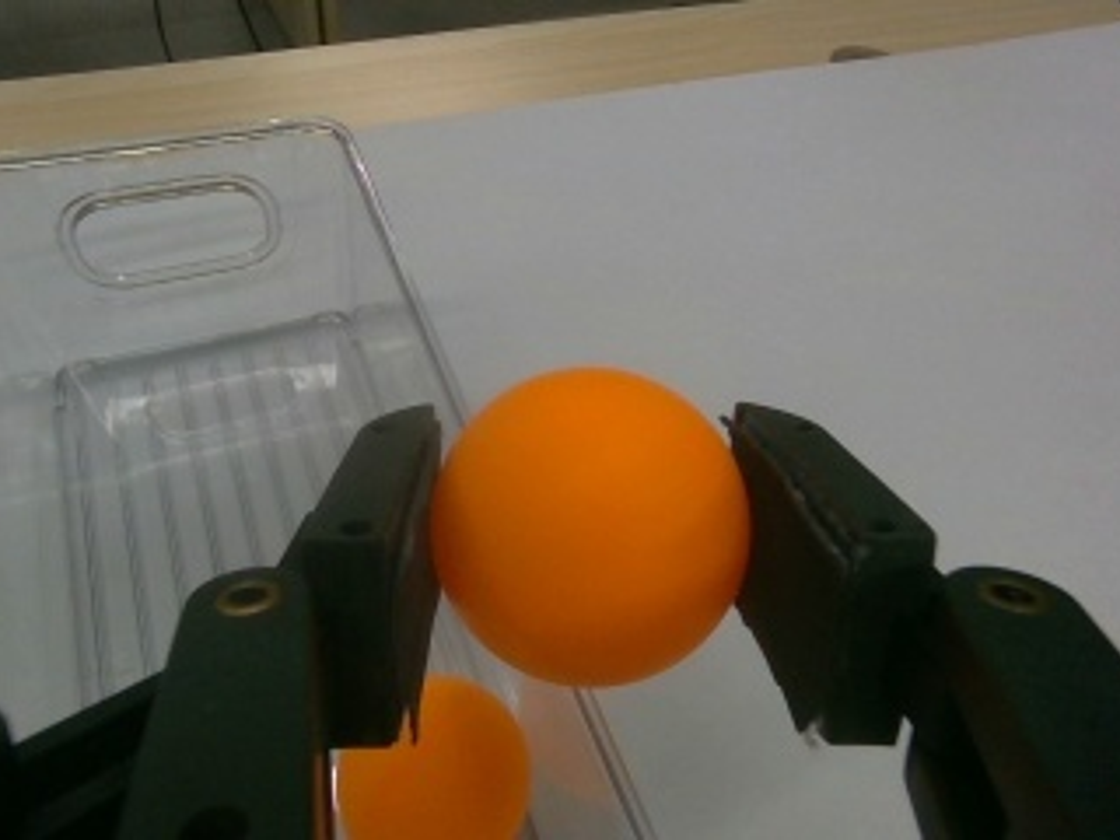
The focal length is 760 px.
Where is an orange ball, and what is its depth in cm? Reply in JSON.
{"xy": [589, 498], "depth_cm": 7.4}
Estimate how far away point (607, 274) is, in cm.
28.7
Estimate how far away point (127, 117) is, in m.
0.337
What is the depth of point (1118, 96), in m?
0.408
